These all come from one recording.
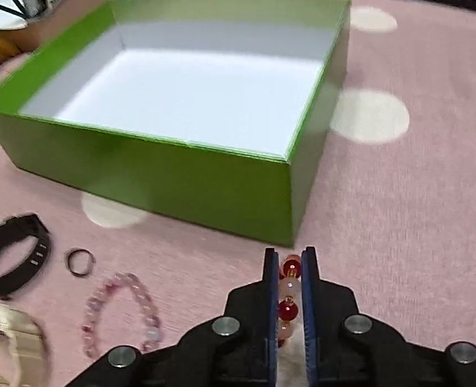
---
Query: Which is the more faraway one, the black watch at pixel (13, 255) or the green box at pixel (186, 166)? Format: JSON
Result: {"result": "black watch"}
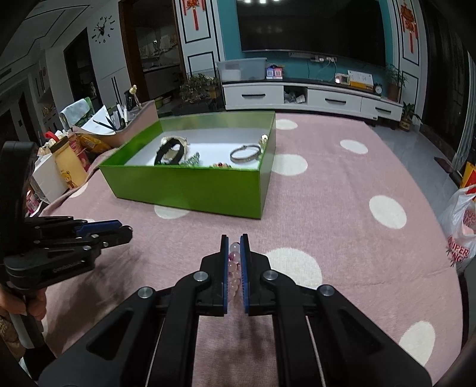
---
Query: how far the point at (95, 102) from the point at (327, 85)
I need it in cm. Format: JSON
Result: {"result_cm": 433.3}
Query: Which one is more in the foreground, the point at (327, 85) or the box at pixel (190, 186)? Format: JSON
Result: {"result": "box at pixel (190, 186)"}
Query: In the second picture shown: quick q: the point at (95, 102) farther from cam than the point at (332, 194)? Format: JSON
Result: {"result": true}
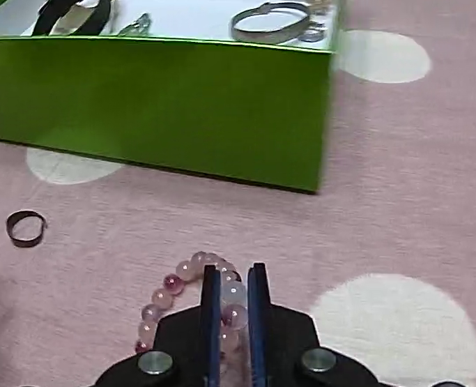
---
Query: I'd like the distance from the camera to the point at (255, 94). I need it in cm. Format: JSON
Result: {"result_cm": 16.2}
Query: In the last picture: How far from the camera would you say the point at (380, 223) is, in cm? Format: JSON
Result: {"result_cm": 18.5}
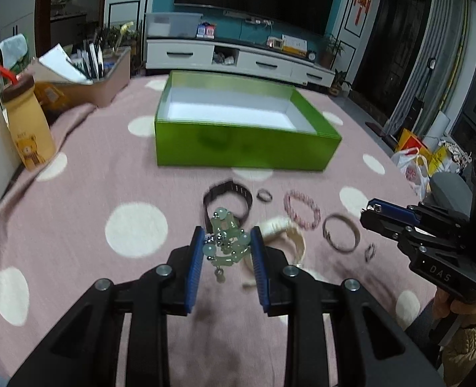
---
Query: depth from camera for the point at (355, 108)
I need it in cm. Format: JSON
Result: {"result_cm": 225.0}
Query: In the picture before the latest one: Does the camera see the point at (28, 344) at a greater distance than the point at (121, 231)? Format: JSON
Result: {"result": false}
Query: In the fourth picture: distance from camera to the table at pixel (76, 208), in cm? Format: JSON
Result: {"result_cm": 19.2}
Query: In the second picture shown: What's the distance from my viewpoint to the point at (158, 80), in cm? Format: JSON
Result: {"result_cm": 268.3}
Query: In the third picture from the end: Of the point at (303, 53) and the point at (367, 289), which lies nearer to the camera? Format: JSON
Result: {"result": "point at (367, 289)"}
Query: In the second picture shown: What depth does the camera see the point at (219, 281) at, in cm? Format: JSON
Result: {"result_cm": 7.7}
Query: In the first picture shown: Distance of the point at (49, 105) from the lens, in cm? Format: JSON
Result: {"result_cm": 30.7}
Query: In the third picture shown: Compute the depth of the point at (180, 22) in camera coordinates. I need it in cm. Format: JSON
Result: {"result_cm": 31.2}
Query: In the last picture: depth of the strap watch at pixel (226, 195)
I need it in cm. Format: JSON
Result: {"result_cm": 26.2}
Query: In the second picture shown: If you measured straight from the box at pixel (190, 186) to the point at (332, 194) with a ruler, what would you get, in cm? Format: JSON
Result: {"result_cm": 20.0}
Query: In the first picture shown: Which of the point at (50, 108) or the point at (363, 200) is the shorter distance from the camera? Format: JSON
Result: {"result": "point at (363, 200)"}
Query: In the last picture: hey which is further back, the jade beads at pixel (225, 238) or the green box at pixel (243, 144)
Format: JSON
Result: {"result": "green box"}
